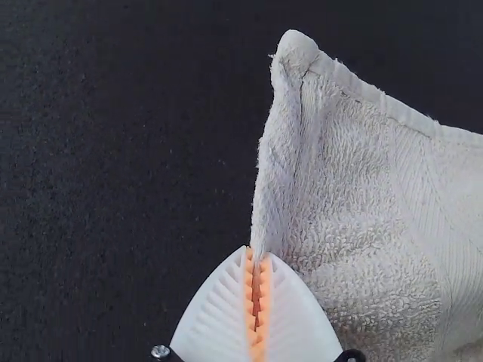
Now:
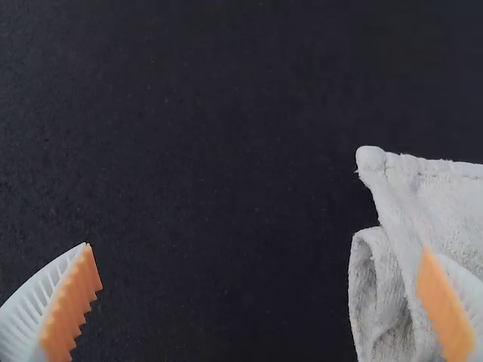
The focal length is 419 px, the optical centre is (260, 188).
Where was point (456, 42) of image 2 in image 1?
hidden
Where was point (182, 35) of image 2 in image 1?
[84, 193]
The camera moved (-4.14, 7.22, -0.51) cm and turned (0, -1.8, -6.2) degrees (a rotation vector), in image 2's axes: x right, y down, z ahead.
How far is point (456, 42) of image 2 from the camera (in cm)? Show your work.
Same point in image 1: hidden, so can't triangulate
Estimated depth ≈ 22.5 cm
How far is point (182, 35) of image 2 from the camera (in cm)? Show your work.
Same point in image 1: (84, 193)
Lens distortion: too large to triangulate
Estimated depth ≈ 20.0 cm
